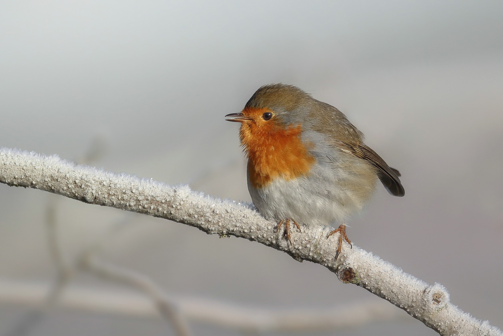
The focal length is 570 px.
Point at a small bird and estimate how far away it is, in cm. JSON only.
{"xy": [307, 161], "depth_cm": 35.2}
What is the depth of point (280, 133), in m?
0.366
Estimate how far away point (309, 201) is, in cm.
34.6
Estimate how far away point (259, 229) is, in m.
0.308
